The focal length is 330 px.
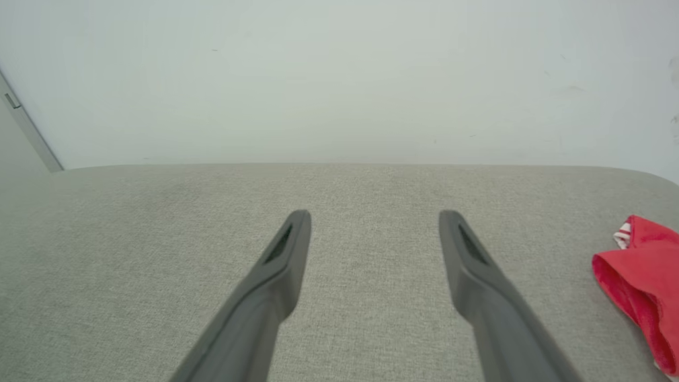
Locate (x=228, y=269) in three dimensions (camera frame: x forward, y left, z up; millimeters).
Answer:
(341, 110, -79)

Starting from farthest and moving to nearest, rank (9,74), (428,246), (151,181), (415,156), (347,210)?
(9,74), (415,156), (151,181), (347,210), (428,246)

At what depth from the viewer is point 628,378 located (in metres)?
0.204

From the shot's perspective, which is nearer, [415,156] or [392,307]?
[392,307]

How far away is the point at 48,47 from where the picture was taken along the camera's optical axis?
0.744m

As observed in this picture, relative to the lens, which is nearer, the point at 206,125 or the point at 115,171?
the point at 115,171

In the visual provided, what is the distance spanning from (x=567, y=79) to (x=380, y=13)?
33.8cm

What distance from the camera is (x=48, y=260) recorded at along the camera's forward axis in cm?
39.4

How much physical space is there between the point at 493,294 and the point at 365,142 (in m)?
0.620

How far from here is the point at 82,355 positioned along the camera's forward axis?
0.282m

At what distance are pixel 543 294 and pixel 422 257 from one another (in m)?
0.111

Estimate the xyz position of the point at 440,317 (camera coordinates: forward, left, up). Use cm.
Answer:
(26.2, -8.3, -10.4)

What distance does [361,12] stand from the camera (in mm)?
563

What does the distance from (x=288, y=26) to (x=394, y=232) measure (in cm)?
44.4

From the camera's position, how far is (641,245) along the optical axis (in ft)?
0.888

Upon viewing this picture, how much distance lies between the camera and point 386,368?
0.236 metres

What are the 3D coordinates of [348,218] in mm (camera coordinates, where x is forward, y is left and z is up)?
(390, -11, -32)

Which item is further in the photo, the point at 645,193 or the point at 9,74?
the point at 9,74

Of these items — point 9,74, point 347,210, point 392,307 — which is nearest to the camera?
point 392,307

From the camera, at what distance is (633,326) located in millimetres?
232

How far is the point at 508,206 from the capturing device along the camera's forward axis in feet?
1.236

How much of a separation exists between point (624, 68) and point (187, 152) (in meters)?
0.888

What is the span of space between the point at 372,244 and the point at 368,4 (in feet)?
1.388
